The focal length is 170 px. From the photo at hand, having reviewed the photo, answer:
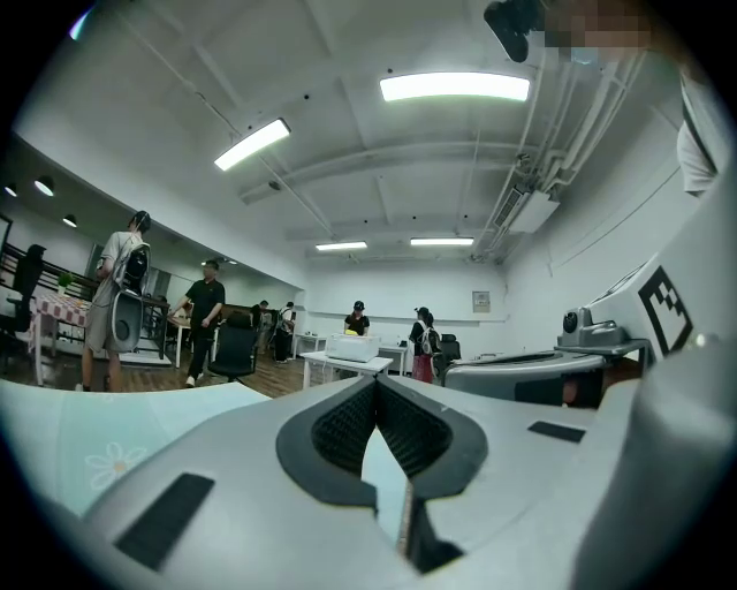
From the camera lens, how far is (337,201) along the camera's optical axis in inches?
123.56

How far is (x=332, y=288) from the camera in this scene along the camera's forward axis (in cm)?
492.1

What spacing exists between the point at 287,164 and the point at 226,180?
1.417 metres

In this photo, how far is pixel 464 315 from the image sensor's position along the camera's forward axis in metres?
3.934

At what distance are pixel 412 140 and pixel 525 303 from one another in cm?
358.0

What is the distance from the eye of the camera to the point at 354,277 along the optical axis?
4.821m

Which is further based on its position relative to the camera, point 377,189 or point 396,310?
point 396,310

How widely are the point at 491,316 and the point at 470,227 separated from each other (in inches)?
86.97

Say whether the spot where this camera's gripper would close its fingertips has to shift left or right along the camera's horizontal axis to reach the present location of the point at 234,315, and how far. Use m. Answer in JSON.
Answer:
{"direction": "left", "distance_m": 1.912}

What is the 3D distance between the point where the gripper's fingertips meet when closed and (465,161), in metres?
2.789

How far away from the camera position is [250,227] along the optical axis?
322.4cm

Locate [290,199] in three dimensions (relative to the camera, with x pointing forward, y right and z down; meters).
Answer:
(3.081, -1.628, -1.854)

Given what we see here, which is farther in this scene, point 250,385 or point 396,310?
point 396,310

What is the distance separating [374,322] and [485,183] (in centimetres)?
380.9

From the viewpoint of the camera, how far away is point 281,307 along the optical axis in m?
4.854

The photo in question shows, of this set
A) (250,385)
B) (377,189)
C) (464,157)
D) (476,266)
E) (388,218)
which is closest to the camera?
(464,157)

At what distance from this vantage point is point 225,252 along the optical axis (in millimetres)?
2731

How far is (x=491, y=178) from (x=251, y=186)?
4.287 meters

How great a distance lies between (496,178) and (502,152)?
49.9 cm

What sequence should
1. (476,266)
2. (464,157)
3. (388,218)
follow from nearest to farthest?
(464,157), (388,218), (476,266)

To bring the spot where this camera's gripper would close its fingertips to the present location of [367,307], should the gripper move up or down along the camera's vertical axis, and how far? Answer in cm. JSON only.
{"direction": "down", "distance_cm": 35.7}

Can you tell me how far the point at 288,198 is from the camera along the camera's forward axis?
305.7 centimetres

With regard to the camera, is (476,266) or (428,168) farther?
(476,266)

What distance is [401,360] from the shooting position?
3481mm

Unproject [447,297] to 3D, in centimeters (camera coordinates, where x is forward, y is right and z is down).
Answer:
(411.5, 189.1, 15.7)

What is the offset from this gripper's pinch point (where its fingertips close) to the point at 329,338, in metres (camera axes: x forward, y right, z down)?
(1.577, -0.426, 0.417)

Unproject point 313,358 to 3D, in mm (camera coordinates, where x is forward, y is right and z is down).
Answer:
(1671, -594, 695)
